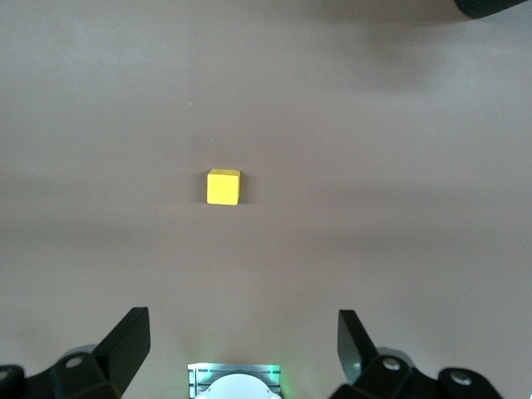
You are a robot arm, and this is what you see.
(1) At which pixel can you see a yellow block, and how far away, in mm? Write 'can't see it' for anything that's not in the picture.
Solution: 222,188, 518 millimetres
